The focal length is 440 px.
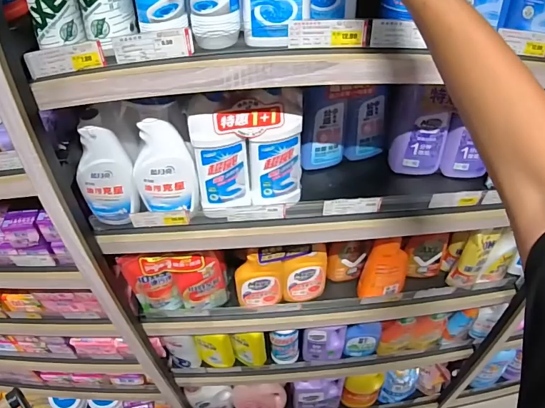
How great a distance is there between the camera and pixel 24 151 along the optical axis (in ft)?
1.588

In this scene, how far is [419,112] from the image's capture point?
69.4 centimetres

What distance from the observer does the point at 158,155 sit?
24.79 inches

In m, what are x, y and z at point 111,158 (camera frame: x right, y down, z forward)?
(-0.243, -0.068, 0.632)

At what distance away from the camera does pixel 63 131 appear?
62.7 centimetres

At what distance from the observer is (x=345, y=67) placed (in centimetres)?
49.3

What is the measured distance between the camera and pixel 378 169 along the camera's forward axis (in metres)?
0.804

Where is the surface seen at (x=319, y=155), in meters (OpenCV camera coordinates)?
(0.083, -0.087, 0.780)

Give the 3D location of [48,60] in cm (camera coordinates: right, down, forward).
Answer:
(-28.5, -18.2, 48.8)

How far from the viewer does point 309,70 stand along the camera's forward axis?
49.9 centimetres

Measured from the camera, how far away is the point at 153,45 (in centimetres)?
49.1

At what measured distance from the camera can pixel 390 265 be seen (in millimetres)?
863
